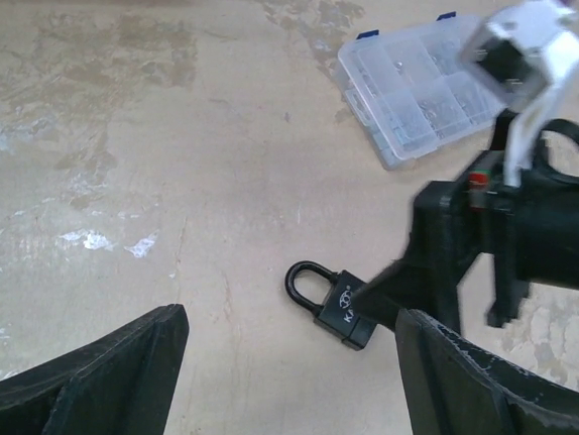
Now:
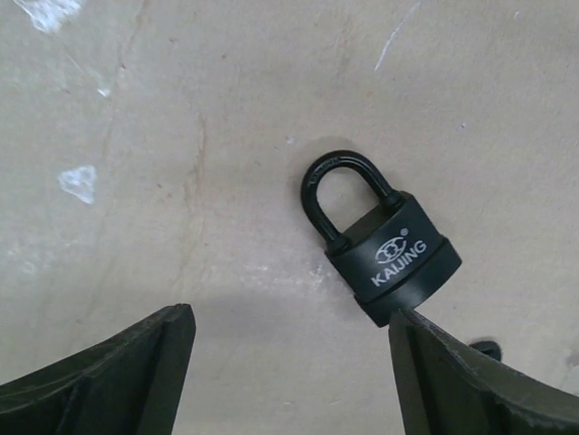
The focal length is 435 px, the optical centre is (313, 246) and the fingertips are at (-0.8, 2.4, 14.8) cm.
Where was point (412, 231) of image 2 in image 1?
[352, 285]
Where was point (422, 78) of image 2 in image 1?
[322, 219]
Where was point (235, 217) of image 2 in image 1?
[256, 319]
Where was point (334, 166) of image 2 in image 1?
[298, 269]
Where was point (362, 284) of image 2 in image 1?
[340, 324]
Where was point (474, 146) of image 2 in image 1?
[365, 240]
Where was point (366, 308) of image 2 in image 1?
[349, 338]
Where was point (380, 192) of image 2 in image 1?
[327, 274]
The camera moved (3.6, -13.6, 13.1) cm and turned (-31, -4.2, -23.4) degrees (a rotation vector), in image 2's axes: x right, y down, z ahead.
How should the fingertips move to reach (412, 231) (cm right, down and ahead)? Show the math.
In image 1: (352, 285)
Lens distortion: small
With the camera's turn undone = (352, 285) rotated by (31, 4.2, 23.4) degrees = (421, 63)
Parallax in y = 63 - 231 = -168 px
Pixels from centre = 63 - 246 = -183 px
Depth = (focal length × move down - pixels from centre × move ahead) / parallax = (435 × (-13.6) - (-183) × 13.1) / (-168) = (-5916 - (-2397.3)) / (-168) = -3518.7 / (-168) = 20.9 cm
Right of the camera = (x - centre x) × depth / focal length = (412 - 313) × 20.9 / 435 = 4.8 cm
Down from the camera = (y - centre y) × depth / focal length = (231 - 246) × 20.9 / 435 = -0.7 cm
From the fingertips = (right, down, depth) - fingertips = (4.8, -0.7, 20.9) - (-0.8, 2.4, 14.8) = (5.6, -3.1, 6.1) cm
Is that point where the fingertips would close? no
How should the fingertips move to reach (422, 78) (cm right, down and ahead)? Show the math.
In image 1: (322, 219)
Lens distortion: small
With the camera's turn undone = (322, 219) rotated by (31, 4.2, 23.4) degrees = (426, -31)
Parallax in y = -31 - 78 = -109 px
Pixels from centre = -31 - 246 = -277 px
Depth = (focal length × move down - pixels from centre × move ahead) / parallax = (435 × (-13.6) - (-277) × 13.1) / (-109) = (-5916 - (-3628.7)) / (-109) = -2287.3 / (-109) = 21.0 cm
Right of the camera = (x - centre x) × depth / focal length = (422 - 313) × 21.0 / 435 = 5.3 cm
Down from the camera = (y - centre y) × depth / focal length = (78 - 246) × 21.0 / 435 = -8.1 cm
From the fingertips = (right, down, depth) - fingertips = (5.3, -8.1, 21.0) - (-0.8, 2.4, 14.8) = (6.1, -10.5, 6.2) cm
Is that point where the fingertips would close? no
